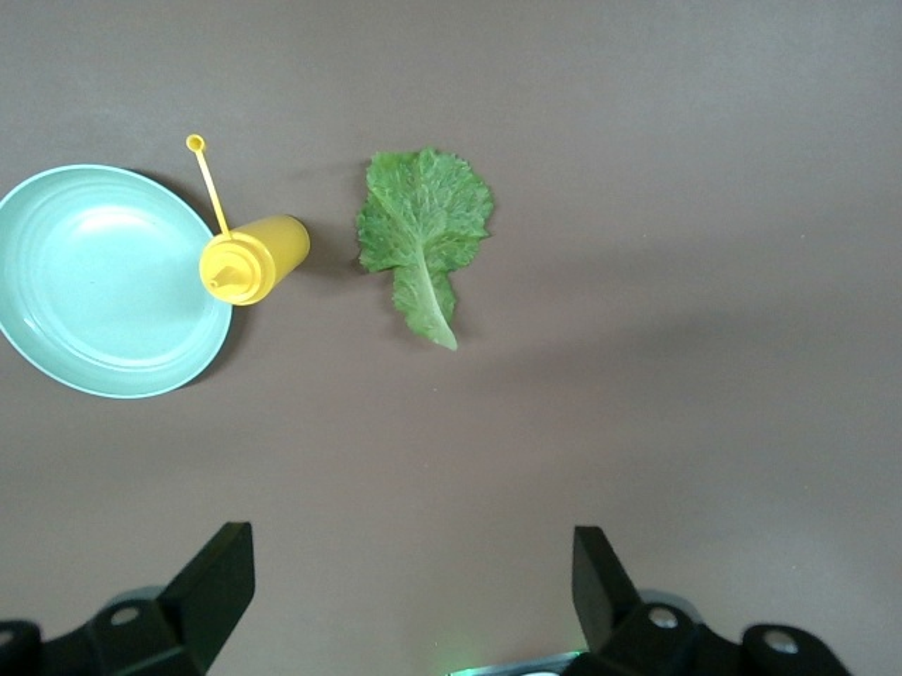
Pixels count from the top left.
Determine the vector, in centimetres, from the camera's origin to the leaf, with components along x forward, y right, z up.

(46.5, -2.5, 10.7)

